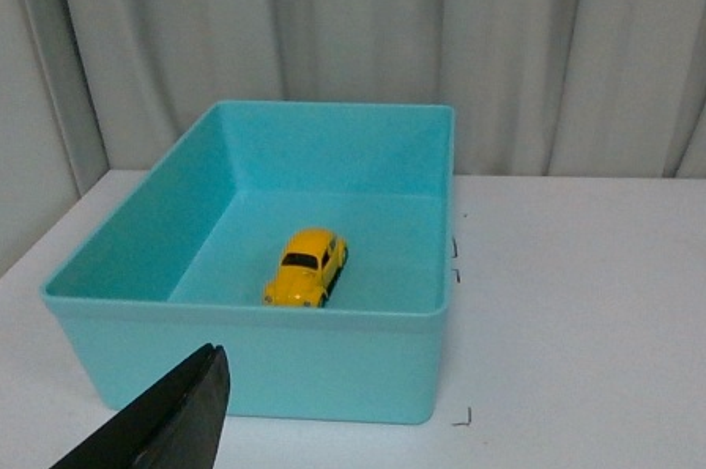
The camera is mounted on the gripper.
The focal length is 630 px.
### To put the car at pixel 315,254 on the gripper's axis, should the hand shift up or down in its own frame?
down

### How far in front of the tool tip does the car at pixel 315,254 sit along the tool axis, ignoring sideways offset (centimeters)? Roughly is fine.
33 centimeters

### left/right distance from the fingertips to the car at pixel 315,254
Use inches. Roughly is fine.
left 3 inches

